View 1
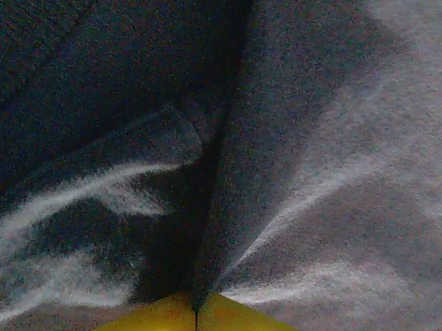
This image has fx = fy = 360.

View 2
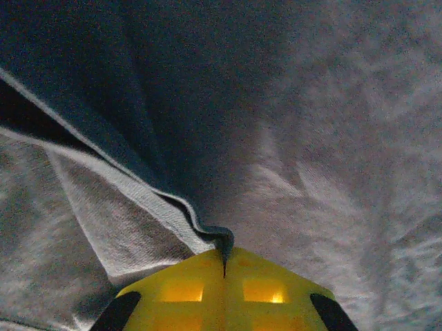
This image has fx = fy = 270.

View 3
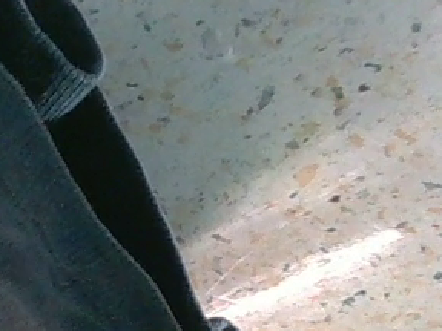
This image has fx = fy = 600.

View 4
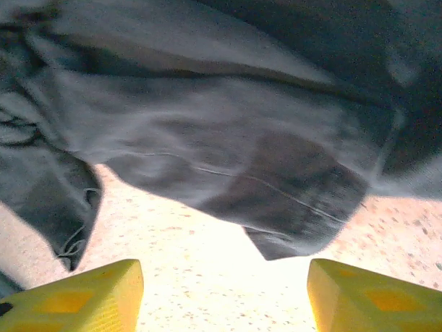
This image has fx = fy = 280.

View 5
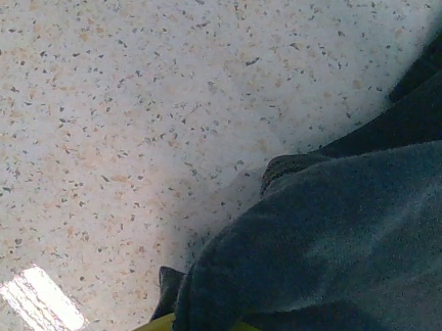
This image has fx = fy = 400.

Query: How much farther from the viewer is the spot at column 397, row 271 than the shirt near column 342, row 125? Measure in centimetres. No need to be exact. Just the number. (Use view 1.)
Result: 3
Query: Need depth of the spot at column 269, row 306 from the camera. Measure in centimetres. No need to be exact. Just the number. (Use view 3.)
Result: 13
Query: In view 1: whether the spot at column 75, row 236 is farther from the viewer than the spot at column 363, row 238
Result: no
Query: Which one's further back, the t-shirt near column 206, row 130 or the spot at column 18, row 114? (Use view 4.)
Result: spot at column 18, row 114
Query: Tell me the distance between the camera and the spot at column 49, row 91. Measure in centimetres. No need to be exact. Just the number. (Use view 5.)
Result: 20
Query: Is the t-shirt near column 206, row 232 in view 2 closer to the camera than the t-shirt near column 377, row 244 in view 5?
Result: yes
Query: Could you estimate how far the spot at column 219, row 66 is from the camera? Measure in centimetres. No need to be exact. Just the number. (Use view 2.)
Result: 11
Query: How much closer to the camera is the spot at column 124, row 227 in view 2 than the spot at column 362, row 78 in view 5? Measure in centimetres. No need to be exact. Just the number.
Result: 10
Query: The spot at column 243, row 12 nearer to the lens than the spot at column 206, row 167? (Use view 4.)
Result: yes
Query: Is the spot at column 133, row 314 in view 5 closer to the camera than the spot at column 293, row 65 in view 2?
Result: no
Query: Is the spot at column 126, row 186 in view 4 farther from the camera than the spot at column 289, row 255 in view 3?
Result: yes
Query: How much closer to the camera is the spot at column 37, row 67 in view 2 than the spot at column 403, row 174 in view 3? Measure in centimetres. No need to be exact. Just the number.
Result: 2
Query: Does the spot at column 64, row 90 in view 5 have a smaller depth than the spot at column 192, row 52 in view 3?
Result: no
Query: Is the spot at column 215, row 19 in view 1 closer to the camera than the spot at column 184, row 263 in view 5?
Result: yes
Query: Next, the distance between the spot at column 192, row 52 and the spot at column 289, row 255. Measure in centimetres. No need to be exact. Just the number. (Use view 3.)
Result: 5
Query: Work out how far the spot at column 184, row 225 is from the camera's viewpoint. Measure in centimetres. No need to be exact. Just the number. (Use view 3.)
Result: 12
